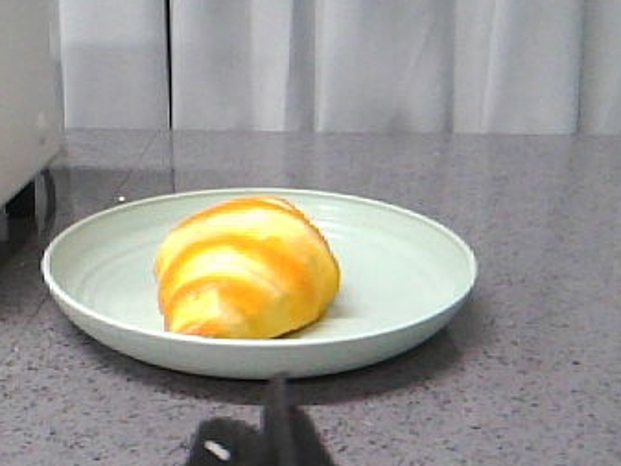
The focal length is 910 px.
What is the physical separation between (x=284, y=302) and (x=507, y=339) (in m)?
0.102

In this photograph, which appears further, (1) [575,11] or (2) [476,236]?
(1) [575,11]

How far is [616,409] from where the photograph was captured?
1.144 ft

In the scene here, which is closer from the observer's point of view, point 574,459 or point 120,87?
point 574,459

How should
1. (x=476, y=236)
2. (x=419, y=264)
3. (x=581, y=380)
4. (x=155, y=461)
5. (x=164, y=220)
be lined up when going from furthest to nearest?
(x=476, y=236) > (x=164, y=220) > (x=419, y=264) > (x=581, y=380) > (x=155, y=461)

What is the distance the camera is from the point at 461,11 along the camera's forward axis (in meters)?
0.736

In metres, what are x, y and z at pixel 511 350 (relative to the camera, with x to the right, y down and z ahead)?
(0.084, 0.050, 0.391)

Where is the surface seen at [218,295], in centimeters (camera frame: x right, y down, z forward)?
(-3.6, 2.5, 35.3)

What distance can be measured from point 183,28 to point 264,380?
439mm

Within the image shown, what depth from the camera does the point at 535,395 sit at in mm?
357

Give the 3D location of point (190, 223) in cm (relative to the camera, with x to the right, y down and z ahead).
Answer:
(-5.3, -0.4, 39.9)

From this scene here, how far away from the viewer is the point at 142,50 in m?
0.738

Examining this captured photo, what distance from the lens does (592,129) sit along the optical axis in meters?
0.772

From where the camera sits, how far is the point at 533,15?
2.388 ft

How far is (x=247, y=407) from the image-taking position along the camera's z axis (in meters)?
0.338

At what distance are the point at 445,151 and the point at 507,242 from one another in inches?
8.21

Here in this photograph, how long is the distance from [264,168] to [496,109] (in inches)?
8.32

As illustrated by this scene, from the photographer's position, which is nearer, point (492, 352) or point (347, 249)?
point (492, 352)

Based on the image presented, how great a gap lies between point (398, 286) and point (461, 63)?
362 mm

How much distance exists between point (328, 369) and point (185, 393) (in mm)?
56

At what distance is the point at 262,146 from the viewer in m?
0.720

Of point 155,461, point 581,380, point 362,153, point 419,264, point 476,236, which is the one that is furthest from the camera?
point 362,153

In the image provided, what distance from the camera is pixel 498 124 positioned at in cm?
75.6
